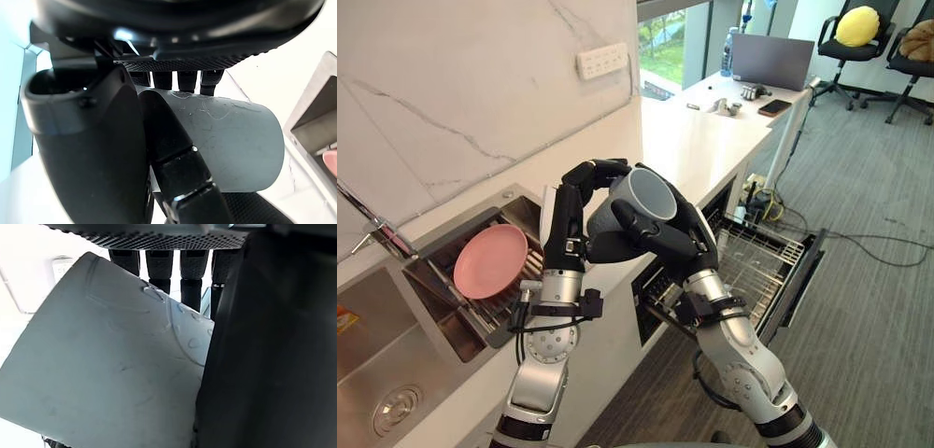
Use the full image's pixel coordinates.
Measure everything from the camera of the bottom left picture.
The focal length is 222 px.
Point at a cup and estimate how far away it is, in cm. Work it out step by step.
Pixel: (103, 364)
Edges: (26, 327), (195, 399)
Apparent span = √((195 - 26)² + (399 - 327)²) = 184 px
Real span ≈ 5.7 cm
Depth = focal length · real span / apparent span = 222 · 5.7 / 184 = 6.9 cm
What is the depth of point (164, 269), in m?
0.14
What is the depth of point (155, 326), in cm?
7.9
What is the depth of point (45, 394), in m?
0.07
